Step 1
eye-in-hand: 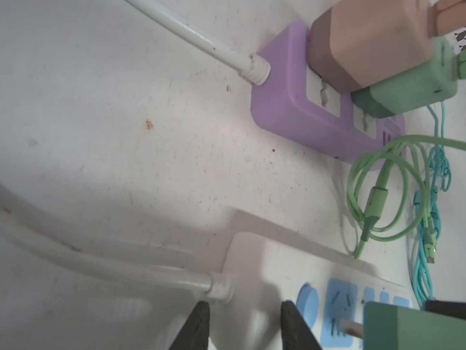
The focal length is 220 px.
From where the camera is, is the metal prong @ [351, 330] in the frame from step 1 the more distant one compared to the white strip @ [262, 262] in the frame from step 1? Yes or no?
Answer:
yes
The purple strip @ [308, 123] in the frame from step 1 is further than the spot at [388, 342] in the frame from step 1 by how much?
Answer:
approximately 4.0 centimetres
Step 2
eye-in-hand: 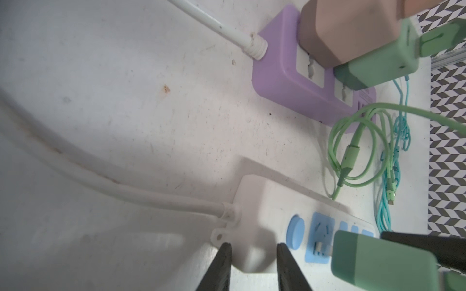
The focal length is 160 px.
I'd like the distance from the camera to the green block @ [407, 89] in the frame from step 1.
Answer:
approximately 12.5 centimetres
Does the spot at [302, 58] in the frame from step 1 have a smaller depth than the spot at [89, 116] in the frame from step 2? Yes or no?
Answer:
no
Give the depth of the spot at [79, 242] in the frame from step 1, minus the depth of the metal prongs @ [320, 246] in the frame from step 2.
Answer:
-3.4 centimetres
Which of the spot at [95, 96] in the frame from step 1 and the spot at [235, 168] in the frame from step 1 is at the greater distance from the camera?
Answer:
the spot at [235, 168] in the frame from step 1
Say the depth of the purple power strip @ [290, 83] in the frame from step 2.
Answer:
approximately 11.1 centimetres
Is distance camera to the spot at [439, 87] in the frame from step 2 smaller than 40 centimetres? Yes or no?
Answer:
no
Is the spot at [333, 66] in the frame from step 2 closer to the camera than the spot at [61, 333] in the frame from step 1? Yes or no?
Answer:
no
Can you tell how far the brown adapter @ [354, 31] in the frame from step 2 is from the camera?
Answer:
approximately 9.4 centimetres
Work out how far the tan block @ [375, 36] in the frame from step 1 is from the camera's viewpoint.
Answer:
approximately 9.6 centimetres
